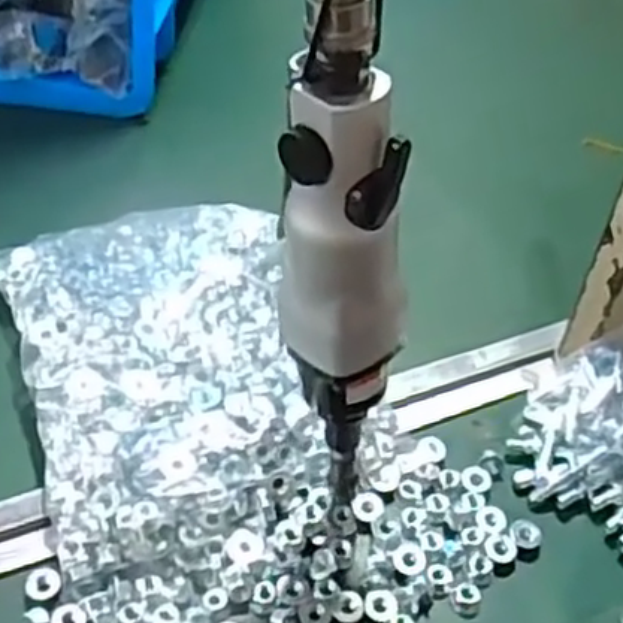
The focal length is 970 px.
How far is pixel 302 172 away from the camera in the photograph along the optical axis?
14.03 inches

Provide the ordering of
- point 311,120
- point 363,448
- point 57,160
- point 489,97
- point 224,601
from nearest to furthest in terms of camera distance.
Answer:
point 311,120 → point 224,601 → point 363,448 → point 57,160 → point 489,97

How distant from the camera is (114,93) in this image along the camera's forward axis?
0.737 meters

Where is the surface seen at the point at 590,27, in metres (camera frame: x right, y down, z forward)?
(0.252, -0.256, 0.865)

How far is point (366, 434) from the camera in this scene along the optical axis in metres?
0.540

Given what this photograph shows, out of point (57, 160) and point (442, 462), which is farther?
point (57, 160)

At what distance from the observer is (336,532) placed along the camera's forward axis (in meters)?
0.515

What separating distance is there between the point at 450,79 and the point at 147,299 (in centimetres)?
40.2

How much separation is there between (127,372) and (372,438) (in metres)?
0.140

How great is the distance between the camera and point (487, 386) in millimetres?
582

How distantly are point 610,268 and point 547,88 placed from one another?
0.340m

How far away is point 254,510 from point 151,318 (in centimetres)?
13.4

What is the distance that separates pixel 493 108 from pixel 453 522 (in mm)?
428

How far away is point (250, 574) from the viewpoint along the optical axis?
493 mm

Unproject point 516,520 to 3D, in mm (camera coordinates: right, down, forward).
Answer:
(111, 114, 528)

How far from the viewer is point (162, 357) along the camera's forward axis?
0.546 m

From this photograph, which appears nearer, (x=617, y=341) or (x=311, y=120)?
(x=311, y=120)

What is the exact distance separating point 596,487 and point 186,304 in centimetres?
25.7

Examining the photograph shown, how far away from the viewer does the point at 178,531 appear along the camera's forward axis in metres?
0.494

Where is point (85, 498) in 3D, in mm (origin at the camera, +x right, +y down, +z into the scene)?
(-114, 95, 495)

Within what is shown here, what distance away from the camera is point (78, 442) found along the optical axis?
1.676 ft

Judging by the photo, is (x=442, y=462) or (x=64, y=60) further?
(x=64, y=60)

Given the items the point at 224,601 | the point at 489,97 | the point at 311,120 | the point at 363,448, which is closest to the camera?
the point at 311,120
